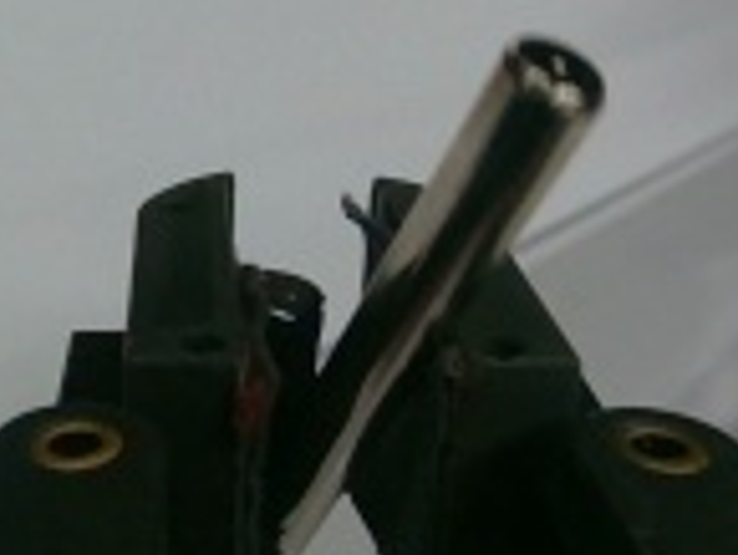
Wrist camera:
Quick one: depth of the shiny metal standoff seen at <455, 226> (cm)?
That's 7cm.
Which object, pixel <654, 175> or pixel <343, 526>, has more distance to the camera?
Pixel <654, 175> is more distant.
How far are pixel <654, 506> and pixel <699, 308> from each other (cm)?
Looks like 20cm.
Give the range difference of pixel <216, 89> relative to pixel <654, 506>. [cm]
It's 19cm farther away.
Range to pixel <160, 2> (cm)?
That's 27cm.
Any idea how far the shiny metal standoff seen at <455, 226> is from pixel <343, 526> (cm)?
I get 13cm.
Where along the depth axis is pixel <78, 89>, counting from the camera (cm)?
Roughly 25cm from the viewpoint.
